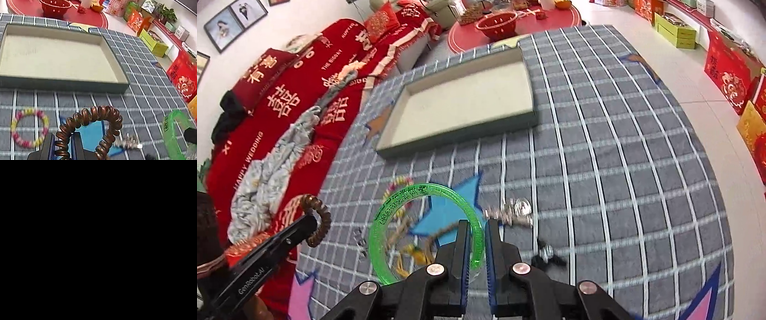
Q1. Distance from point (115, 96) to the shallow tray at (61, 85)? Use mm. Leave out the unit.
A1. 132

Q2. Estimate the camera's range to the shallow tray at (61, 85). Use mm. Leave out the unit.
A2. 326

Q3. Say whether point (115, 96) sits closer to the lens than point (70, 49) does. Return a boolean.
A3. true

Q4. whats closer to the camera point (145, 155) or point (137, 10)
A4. point (145, 155)

